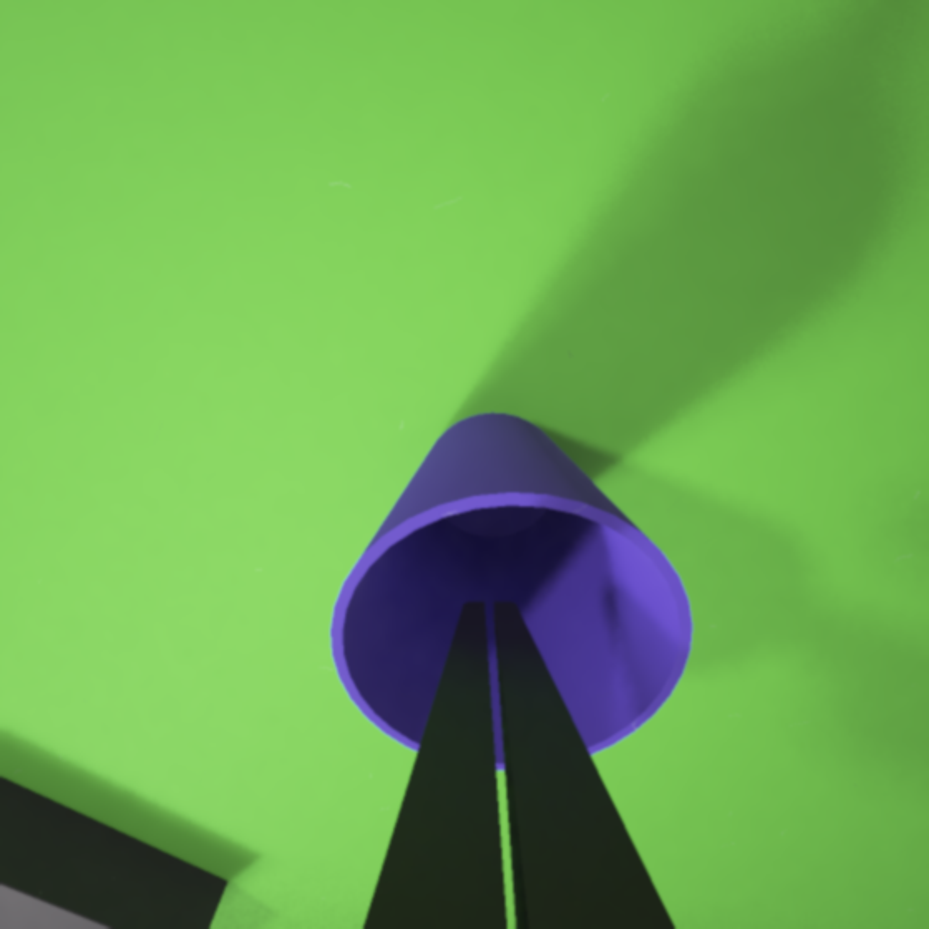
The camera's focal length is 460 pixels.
Depth aside, aligning with the box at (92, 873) needs a move of 25 cm to the left and 29 cm down.
Moving straight along its axis, the tool tip reaches the level of the cup after 9 cm.
Seen from the gripper's frame, the fingertips reach the spot at (80, 727) by moving 24 cm to the left, 18 cm down and 11 cm forward.
